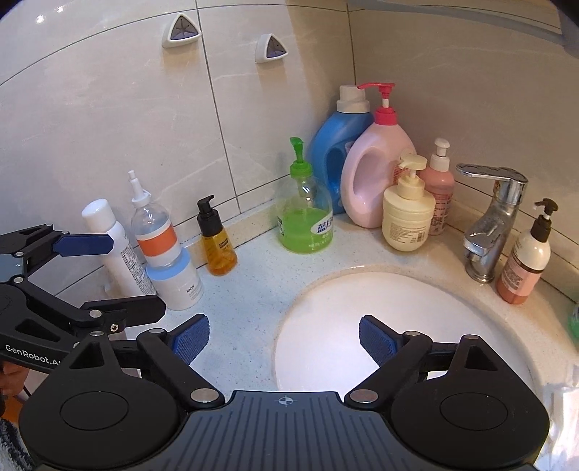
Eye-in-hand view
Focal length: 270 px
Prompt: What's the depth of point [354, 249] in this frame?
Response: about 15.9 inches

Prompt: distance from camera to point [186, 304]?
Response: about 13.5 inches

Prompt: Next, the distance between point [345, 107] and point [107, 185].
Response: about 14.5 inches

